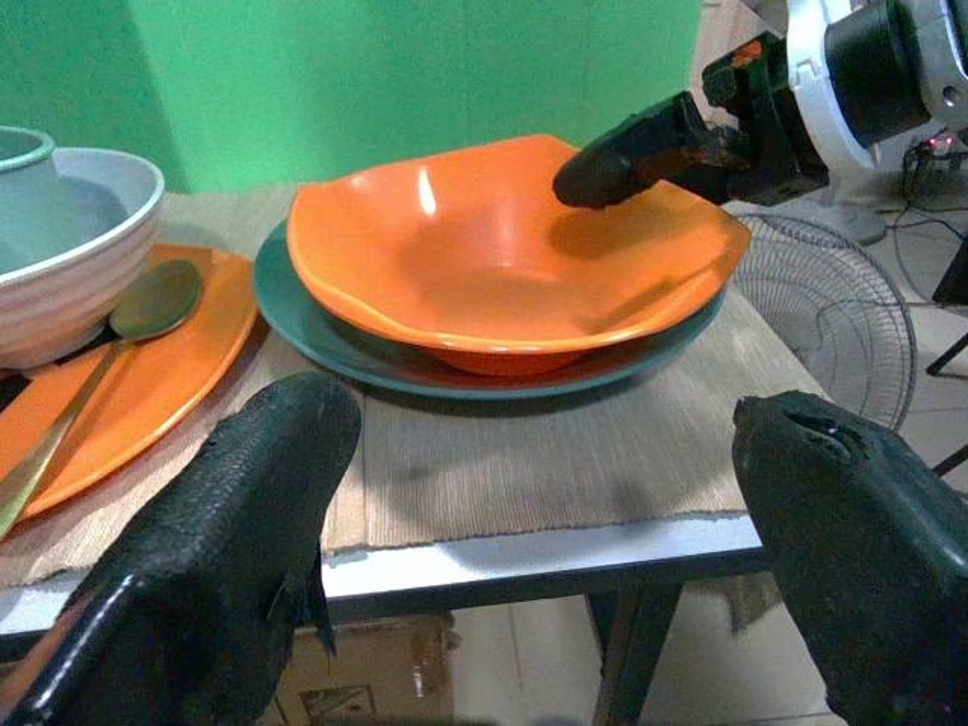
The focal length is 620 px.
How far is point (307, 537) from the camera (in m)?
0.08
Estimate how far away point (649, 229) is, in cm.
27.2
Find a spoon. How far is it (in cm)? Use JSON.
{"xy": [159, 301], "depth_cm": 29.4}
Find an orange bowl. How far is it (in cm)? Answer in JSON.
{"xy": [451, 253], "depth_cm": 31.6}
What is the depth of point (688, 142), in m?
0.21
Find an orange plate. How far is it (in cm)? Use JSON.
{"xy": [156, 384], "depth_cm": 25.4}
